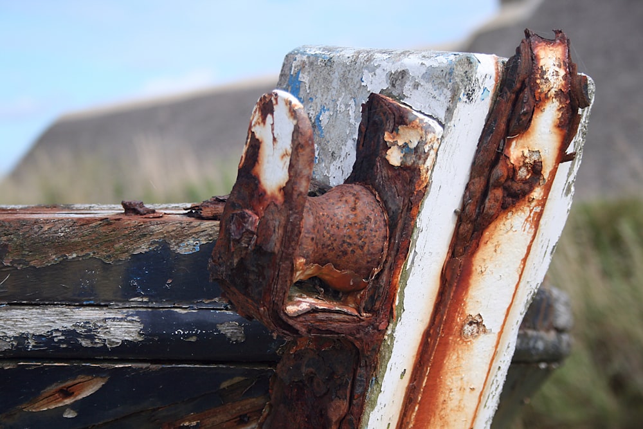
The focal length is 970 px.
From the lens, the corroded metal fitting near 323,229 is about 67.4 cm away.
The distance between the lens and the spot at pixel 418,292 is 73.1 cm.
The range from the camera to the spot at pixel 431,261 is 73.1 cm.
